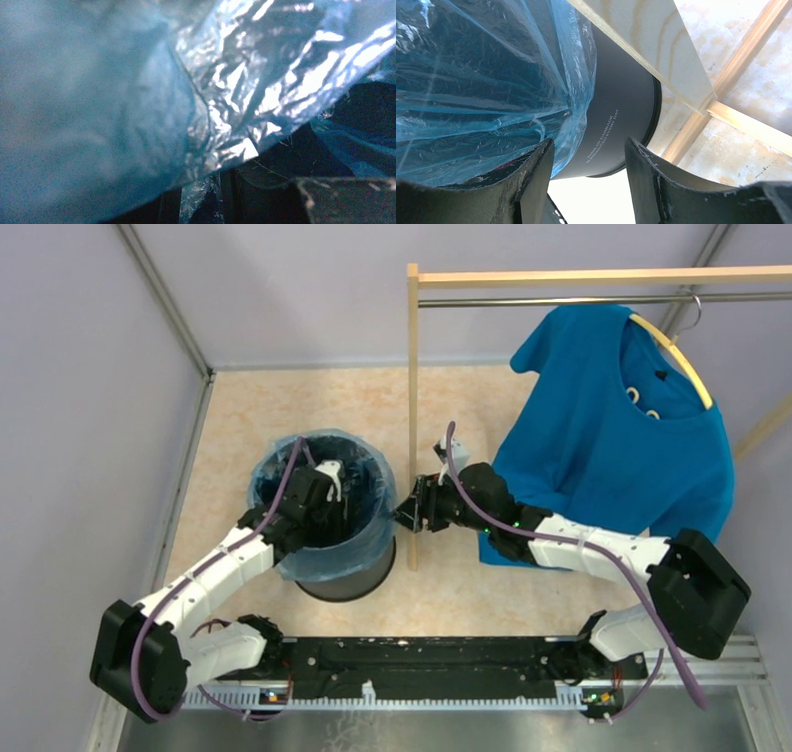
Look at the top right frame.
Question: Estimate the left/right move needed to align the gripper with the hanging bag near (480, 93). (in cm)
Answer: Left: 6.3 cm.

